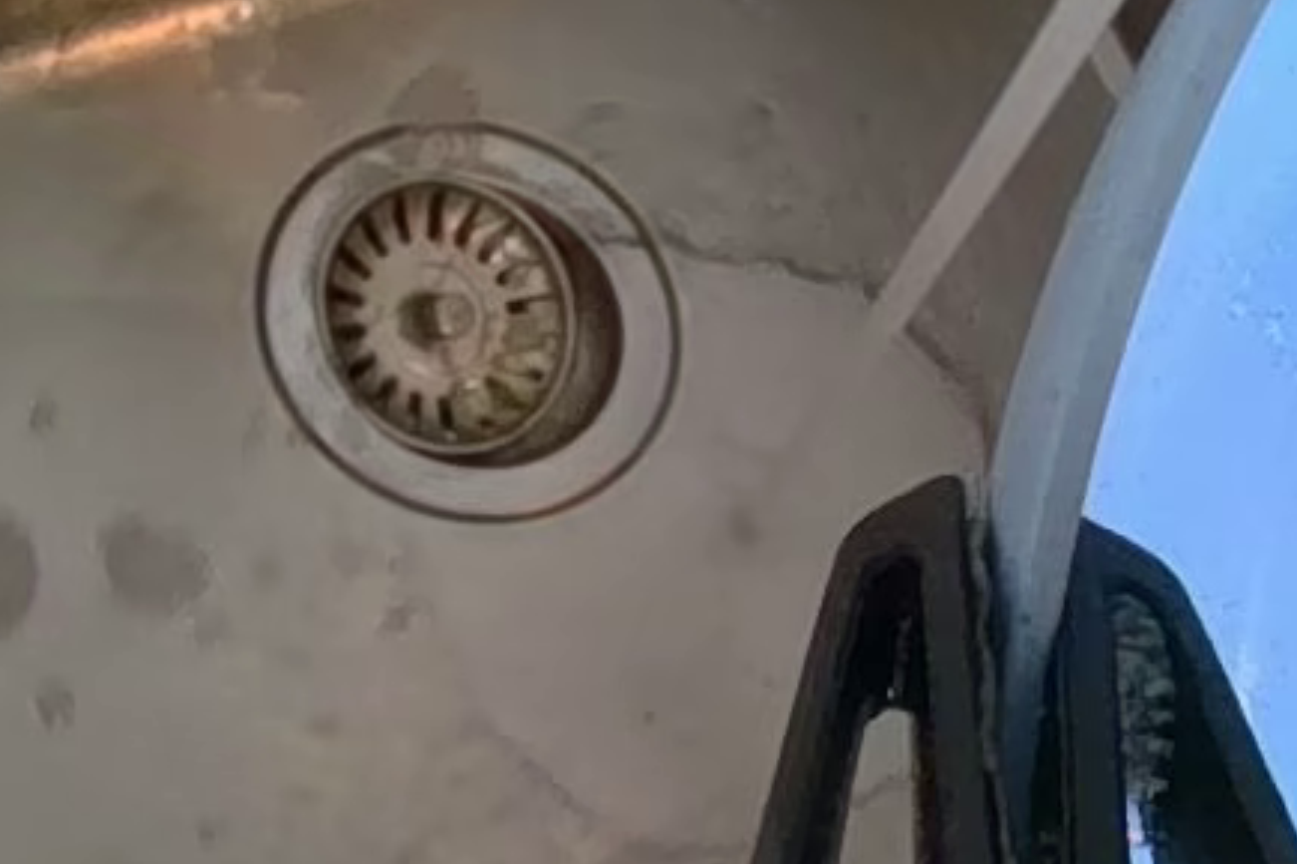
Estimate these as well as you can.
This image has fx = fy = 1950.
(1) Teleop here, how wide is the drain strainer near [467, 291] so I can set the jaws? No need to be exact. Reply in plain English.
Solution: About 11 cm, judging by the image.
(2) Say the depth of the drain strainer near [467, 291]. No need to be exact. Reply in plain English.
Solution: The depth is 54 cm.
